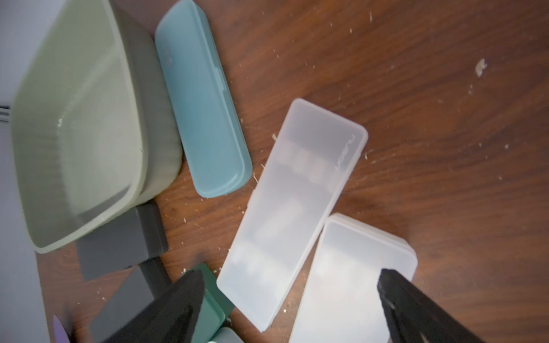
(1) how much the gripper must go left-right, up-down and front-back for touching the teal case at x=206, y=118 (cm)?
Solution: 8.4 left, then 4.2 up, then 15.3 forward
(2) from the fingertips, is the dark grey case at x=128, y=241 under 20cm away
(yes/no)
Solution: No
